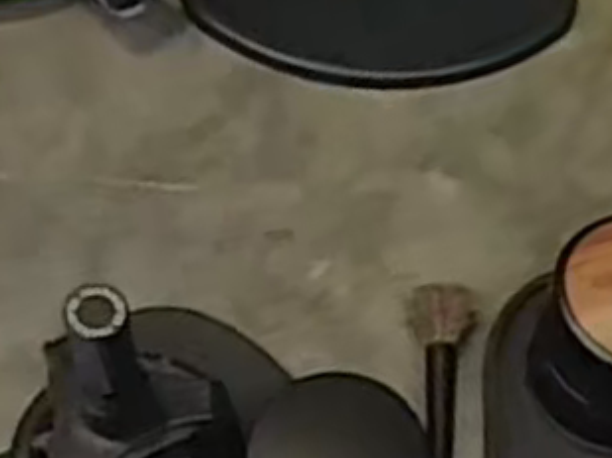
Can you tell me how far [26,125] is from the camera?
57.1cm

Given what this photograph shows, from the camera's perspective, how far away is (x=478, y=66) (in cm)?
60.6

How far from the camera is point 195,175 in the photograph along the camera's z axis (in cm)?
57.2

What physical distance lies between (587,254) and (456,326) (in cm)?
6.8

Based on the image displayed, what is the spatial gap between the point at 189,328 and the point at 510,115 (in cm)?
17.5

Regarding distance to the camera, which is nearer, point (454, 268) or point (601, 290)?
point (601, 290)

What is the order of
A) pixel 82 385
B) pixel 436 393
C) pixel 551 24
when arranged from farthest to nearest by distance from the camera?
1. pixel 551 24
2. pixel 436 393
3. pixel 82 385

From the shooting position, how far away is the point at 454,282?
0.536 metres

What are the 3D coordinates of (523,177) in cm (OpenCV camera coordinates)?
(9.2, -2.2, 56.8)

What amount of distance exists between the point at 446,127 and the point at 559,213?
64 mm

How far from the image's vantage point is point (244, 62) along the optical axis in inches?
23.42

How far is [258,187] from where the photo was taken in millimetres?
569

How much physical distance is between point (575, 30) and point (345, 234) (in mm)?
155

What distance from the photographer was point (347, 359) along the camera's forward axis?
0.516 m

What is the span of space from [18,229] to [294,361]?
12.4 cm

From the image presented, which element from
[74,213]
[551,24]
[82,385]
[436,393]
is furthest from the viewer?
[551,24]

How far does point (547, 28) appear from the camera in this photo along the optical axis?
0.614 meters

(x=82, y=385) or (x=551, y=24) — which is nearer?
(x=82, y=385)

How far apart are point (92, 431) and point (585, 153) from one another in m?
0.255

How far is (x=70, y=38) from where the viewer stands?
594mm

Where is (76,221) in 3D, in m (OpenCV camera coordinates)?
(-0.092, -0.003, 0.547)

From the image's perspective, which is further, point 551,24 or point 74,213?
point 551,24

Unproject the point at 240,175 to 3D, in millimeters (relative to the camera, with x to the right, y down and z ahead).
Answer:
(-27, -22, 573)
